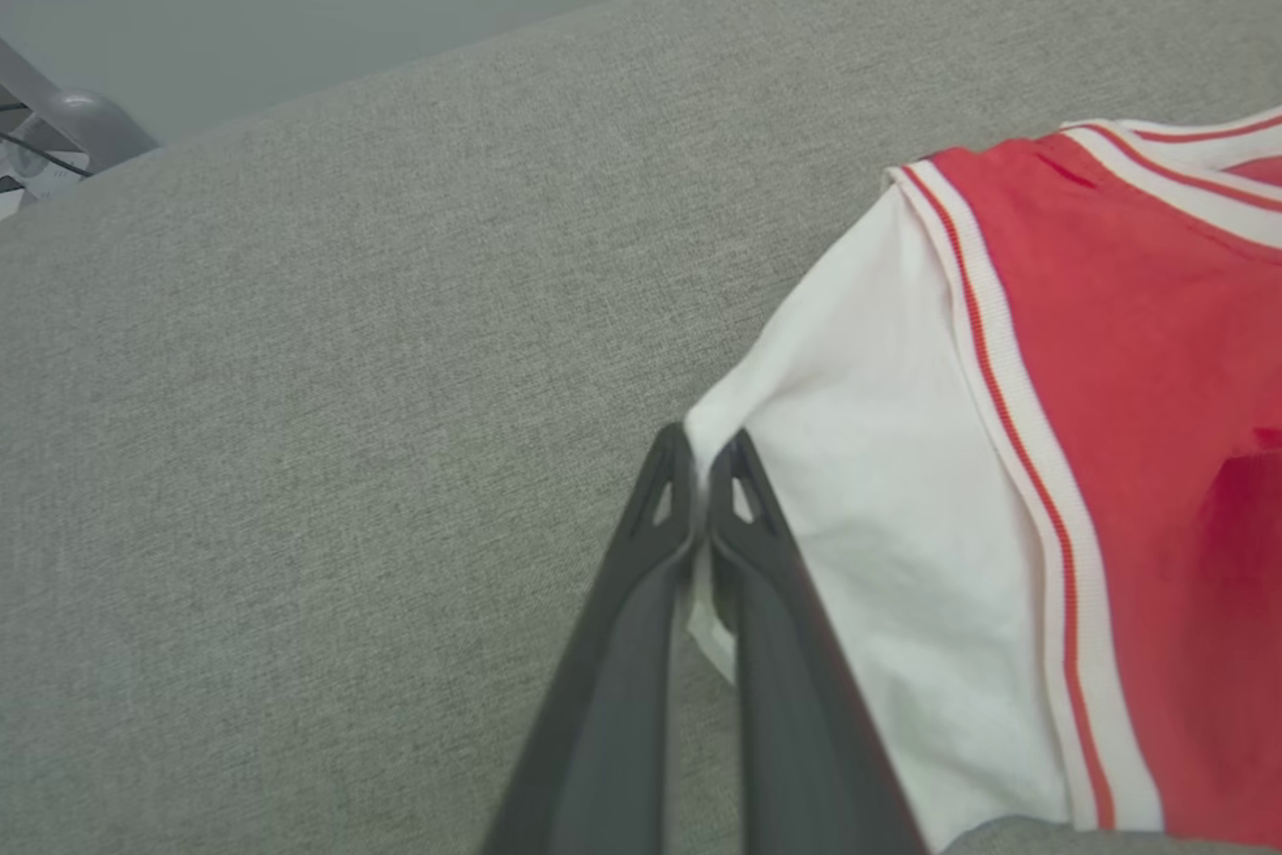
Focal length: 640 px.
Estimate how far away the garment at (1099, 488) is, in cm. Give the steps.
Physical size ≈ 19.8 cm
Opposite edges: (1099, 122), (1099, 826)
Size in pixels = 826 - 122 = 704 px
Distance from the camera = focal length · physical size / size in pixels = 640 · 19.8 / 704 = 18.0 cm
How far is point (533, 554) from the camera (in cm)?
17.2
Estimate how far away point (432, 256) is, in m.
0.211
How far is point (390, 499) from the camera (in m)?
0.180
